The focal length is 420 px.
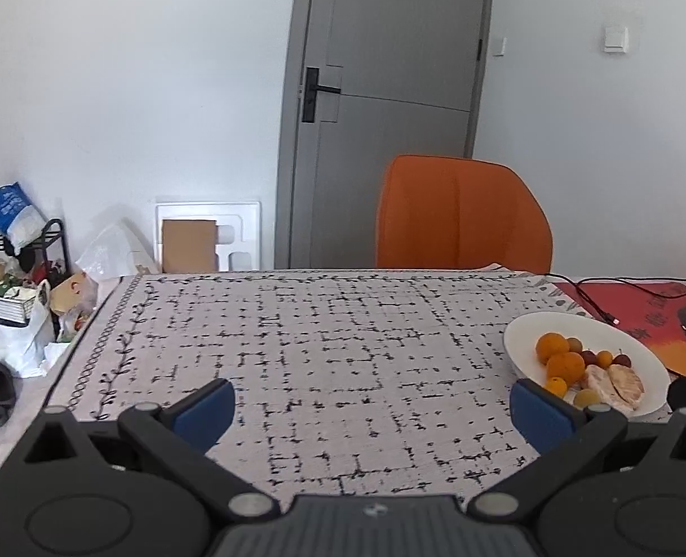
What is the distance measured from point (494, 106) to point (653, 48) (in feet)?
2.906

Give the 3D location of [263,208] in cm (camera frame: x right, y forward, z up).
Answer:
(-34.7, 178.4, 30.2)

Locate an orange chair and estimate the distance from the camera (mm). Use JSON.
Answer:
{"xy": [464, 214], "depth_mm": 954}

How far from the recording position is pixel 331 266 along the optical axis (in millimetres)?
1923

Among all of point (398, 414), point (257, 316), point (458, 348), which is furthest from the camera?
point (257, 316)

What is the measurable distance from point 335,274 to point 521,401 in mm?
515

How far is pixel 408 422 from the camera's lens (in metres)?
0.348

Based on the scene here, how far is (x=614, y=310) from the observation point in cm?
59.8

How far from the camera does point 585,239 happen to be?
1.160m

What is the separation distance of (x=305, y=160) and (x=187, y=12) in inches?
33.21

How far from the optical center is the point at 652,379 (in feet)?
1.195

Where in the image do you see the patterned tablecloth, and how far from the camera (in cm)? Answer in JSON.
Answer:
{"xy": [323, 357], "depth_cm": 42.0}

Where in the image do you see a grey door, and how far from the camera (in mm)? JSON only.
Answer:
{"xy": [396, 76], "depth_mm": 1651}

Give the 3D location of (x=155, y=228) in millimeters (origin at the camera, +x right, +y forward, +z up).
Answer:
(-815, 1680, 216)

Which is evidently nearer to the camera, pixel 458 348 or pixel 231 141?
pixel 458 348

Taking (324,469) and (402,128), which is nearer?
(324,469)

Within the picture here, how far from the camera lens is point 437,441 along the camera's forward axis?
326 mm

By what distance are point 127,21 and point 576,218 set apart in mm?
1887

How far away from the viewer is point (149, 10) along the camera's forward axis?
4.376 ft

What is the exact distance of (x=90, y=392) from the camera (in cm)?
33.0
